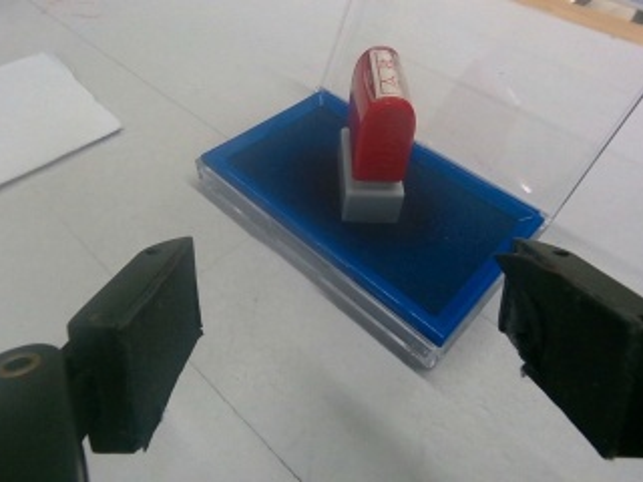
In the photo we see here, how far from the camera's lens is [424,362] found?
0.159m

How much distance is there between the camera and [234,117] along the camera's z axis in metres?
0.248

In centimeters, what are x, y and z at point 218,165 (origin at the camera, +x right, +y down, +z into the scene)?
(-4.7, -3.4, 19.7)

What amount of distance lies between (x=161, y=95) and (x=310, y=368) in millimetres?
190

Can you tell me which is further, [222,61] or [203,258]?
[222,61]

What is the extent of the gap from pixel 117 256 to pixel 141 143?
0.075m

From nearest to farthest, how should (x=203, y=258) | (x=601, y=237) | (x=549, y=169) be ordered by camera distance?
(x=203, y=258), (x=601, y=237), (x=549, y=169)

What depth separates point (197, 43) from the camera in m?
0.300

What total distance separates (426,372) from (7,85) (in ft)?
0.924

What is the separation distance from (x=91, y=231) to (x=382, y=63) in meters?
0.141

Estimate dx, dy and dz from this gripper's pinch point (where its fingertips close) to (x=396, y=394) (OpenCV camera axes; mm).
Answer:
(20, 48, 41)

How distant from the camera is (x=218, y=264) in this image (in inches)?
7.21

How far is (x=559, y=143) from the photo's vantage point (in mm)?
244

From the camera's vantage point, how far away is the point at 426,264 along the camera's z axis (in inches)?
6.75

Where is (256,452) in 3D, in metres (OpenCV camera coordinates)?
(-0.021, 0.068, 0.139)

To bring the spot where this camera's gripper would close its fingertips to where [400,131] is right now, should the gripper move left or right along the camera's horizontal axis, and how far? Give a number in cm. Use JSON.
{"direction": "right", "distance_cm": 2.2}

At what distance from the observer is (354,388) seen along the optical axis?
0.505 feet

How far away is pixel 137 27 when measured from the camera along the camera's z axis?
31.2 centimetres

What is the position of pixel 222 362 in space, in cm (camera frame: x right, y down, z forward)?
(-3.6, 4.4, 15.6)

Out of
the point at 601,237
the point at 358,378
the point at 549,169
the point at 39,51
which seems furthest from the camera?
the point at 39,51

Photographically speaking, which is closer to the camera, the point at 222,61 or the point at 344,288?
the point at 344,288

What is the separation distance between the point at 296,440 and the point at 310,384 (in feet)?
0.063

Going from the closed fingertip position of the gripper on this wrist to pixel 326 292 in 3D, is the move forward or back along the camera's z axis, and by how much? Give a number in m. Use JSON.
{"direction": "forward", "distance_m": 0.064}

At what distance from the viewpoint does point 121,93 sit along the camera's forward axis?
257 millimetres

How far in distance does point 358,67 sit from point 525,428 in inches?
5.65

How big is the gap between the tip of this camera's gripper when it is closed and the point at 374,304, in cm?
5.5

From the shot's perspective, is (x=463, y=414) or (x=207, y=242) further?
(x=207, y=242)
